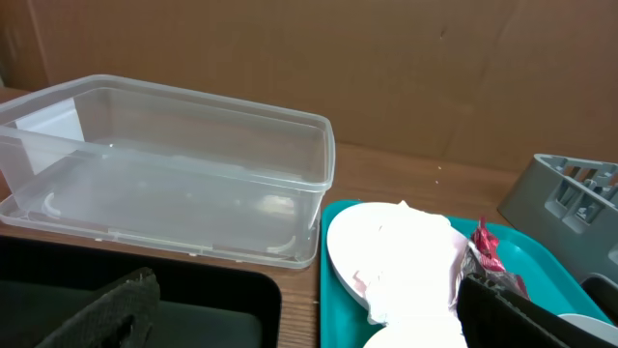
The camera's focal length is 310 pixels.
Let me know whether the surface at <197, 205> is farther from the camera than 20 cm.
yes
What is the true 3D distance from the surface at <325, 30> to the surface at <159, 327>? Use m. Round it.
roughly 0.48 m
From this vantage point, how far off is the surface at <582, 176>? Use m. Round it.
It's 0.50 m away.
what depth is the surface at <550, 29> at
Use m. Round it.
Looks like 0.52 m.
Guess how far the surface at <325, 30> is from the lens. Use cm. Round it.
Close to 53 cm.
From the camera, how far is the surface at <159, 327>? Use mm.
Depth: 243 mm.
